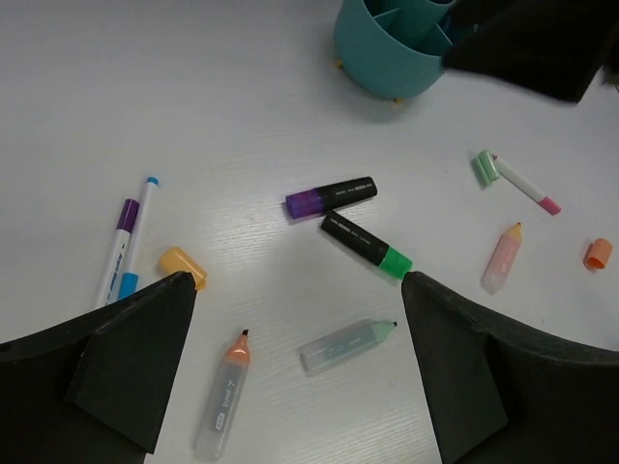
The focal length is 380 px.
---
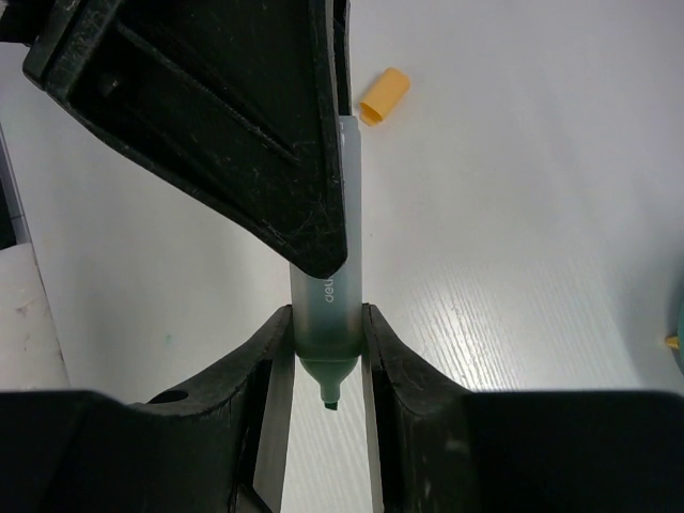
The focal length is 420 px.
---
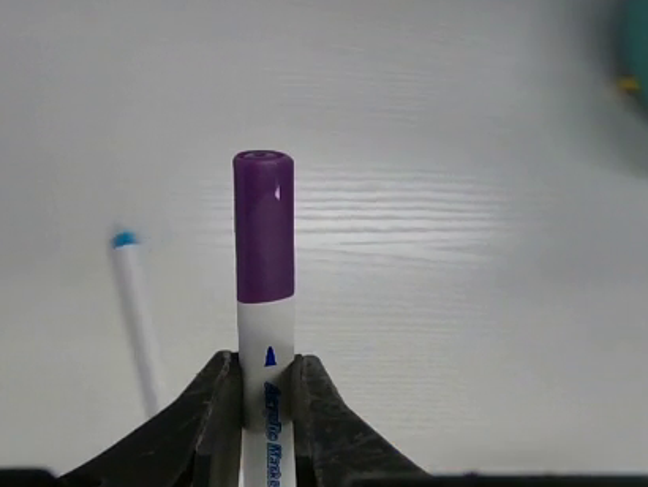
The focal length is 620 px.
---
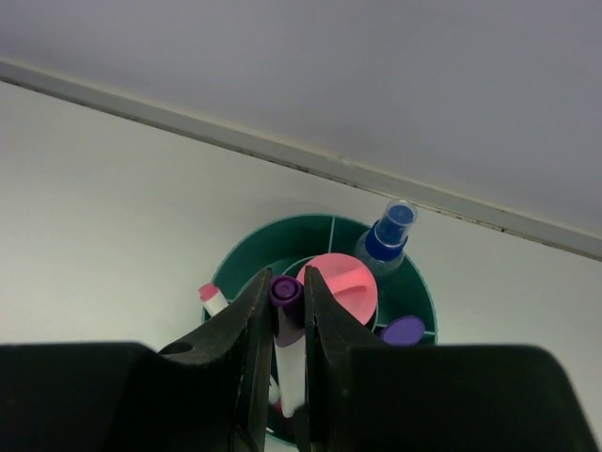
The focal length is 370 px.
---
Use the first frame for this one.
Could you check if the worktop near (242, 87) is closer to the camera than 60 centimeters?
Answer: Yep
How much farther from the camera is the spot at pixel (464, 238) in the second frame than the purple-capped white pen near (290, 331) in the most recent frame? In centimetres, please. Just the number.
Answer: 19.4
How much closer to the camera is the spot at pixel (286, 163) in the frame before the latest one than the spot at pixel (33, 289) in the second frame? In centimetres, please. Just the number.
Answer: 18.1
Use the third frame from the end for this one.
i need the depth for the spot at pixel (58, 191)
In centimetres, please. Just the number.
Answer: 31.8
